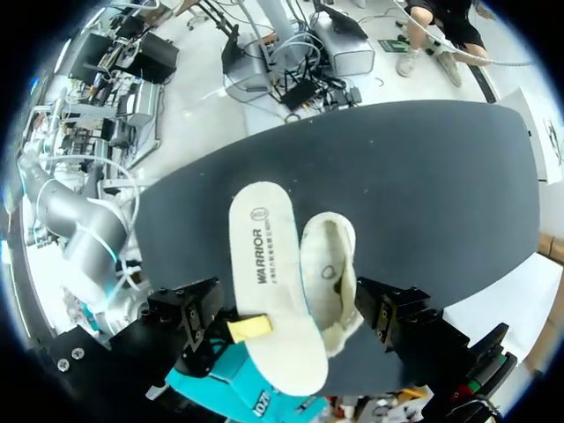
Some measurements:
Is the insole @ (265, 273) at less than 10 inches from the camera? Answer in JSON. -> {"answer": true}
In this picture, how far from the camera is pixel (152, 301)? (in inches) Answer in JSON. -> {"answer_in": 2.4}
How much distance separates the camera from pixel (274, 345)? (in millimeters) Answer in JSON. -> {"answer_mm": 159}
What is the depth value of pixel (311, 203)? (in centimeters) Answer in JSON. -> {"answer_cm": 28.6}
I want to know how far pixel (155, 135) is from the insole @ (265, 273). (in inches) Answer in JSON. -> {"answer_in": 70.6}
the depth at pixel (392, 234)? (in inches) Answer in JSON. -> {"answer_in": 10.0}
